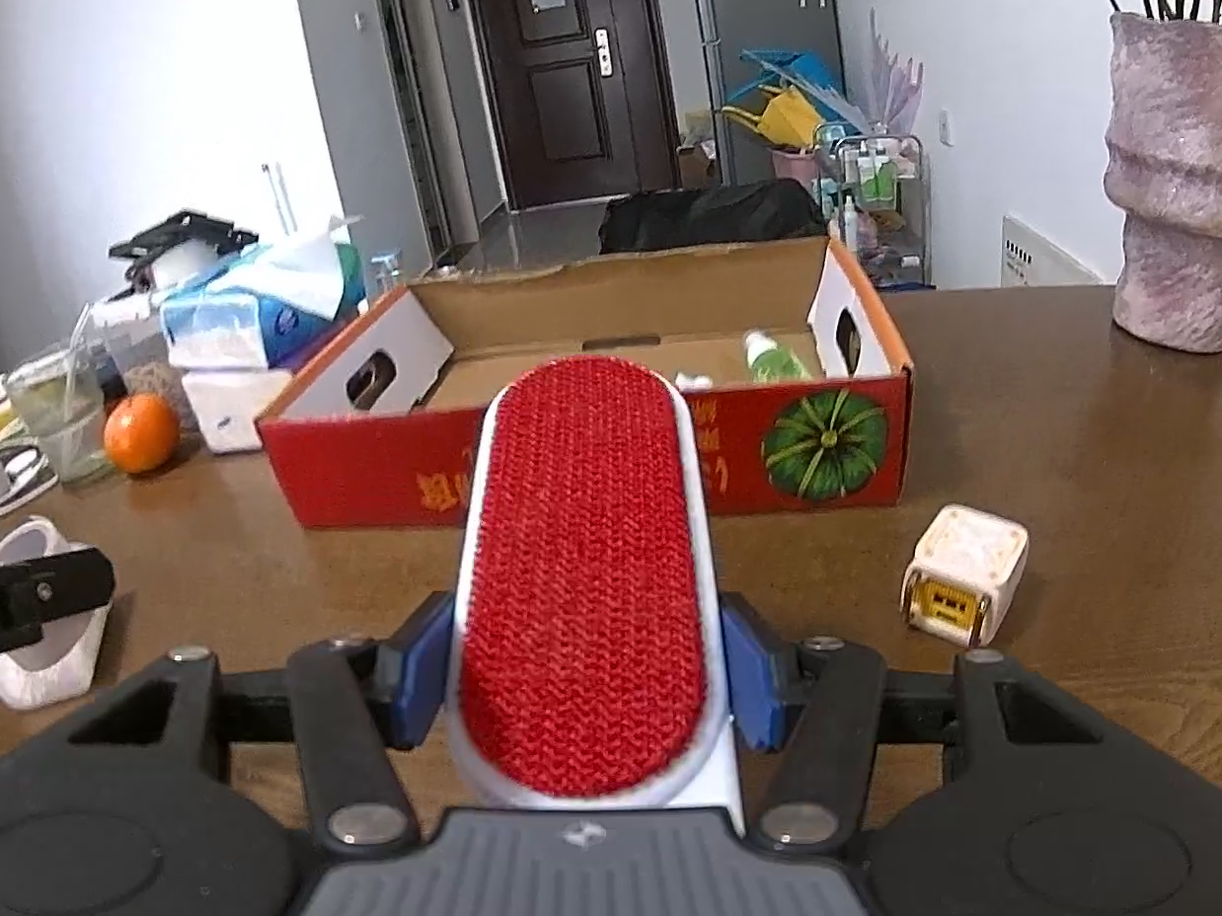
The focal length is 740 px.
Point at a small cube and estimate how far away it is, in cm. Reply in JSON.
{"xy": [964, 586], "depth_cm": 23.8}
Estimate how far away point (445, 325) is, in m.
0.565
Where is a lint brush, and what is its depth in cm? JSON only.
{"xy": [584, 581], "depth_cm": 13.2}
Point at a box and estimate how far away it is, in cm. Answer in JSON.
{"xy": [354, 467], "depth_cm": 36.4}
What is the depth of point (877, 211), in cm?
180.7
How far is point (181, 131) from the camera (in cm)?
248.5
